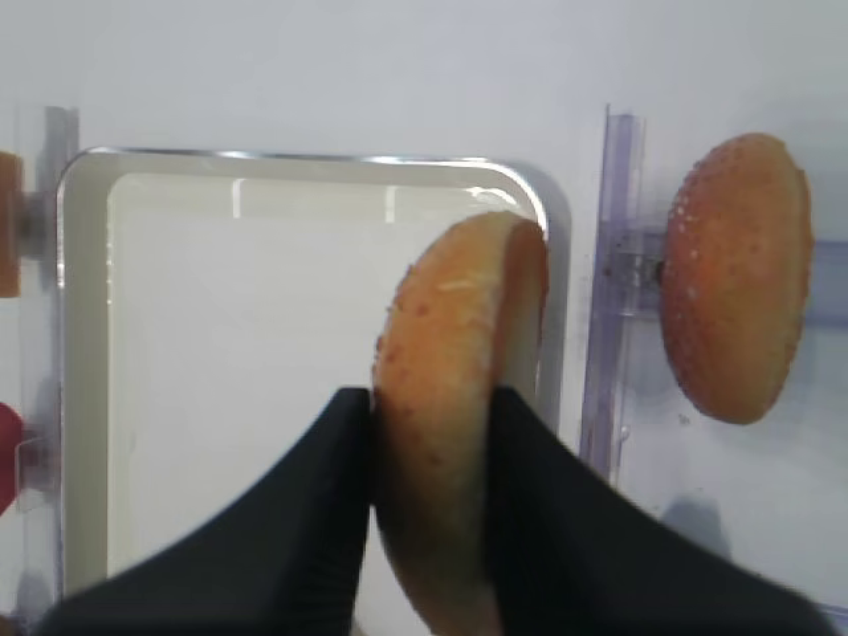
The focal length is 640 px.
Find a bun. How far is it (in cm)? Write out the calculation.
Location: (740, 225)
Endpoints: (722, 419), (748, 134)
Size in pixels = √((748 - 722)² + (419 - 134)²) = 286 px
Actual size ≈ 8.9 cm
Distance from the camera = focal length × actual size / size in pixels = 640 × 8.9 / 286 = 19.9 cm
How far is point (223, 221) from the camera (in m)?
0.341
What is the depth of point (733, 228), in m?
0.187
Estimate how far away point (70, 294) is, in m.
0.352
